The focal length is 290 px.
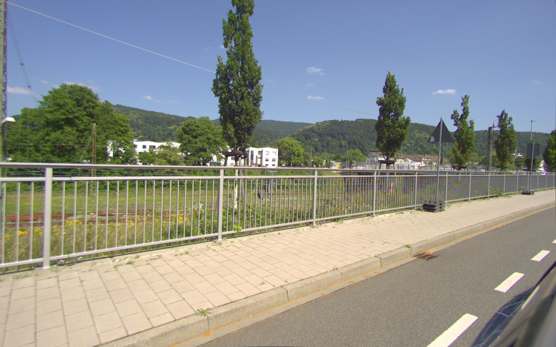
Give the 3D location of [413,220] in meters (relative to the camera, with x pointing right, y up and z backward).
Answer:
(3.62, -1.25, -7.49)

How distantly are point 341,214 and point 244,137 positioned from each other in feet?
10.2

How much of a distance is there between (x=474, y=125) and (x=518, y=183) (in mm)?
4693

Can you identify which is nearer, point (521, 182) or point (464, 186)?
point (464, 186)

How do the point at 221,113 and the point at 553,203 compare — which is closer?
the point at 221,113

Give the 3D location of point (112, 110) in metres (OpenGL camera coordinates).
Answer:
(-41.77, 14.85, -74.14)

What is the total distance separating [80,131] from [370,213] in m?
82.0

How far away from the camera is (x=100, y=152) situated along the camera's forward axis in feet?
235

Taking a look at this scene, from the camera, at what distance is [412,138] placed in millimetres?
11654

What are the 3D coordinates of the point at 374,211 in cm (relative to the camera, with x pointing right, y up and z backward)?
(284, -113, -817)

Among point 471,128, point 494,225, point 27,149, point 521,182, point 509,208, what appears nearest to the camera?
point 494,225

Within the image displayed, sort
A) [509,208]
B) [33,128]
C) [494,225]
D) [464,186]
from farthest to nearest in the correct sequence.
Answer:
1. [33,128]
2. [464,186]
3. [509,208]
4. [494,225]

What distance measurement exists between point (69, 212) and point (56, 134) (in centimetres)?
3270

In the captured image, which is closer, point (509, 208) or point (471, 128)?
point (509, 208)

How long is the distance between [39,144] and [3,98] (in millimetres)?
64604

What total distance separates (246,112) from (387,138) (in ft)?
24.1

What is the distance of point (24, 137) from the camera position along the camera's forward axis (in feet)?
212

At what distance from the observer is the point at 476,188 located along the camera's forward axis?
42.9ft

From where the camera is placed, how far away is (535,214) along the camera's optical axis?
1002cm

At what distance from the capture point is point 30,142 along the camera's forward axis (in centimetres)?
6403

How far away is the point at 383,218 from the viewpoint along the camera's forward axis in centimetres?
764

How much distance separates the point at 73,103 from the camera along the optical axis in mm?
68285

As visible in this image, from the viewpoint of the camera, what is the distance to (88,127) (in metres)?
72.0
